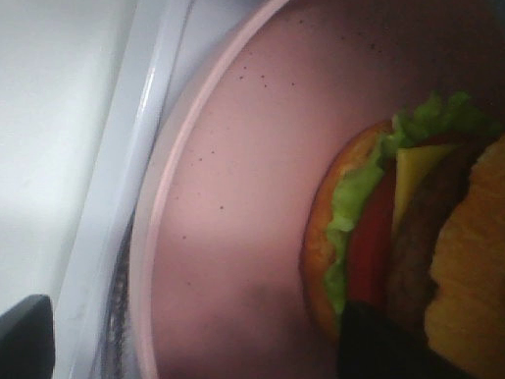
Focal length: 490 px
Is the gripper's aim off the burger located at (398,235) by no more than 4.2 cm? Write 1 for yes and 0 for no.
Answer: 0
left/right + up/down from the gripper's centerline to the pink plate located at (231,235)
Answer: 1.1 cm to the right, 0.2 cm up.
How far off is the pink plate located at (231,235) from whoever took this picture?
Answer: 17.0 cm.
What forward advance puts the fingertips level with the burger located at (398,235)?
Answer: 3.8 cm.
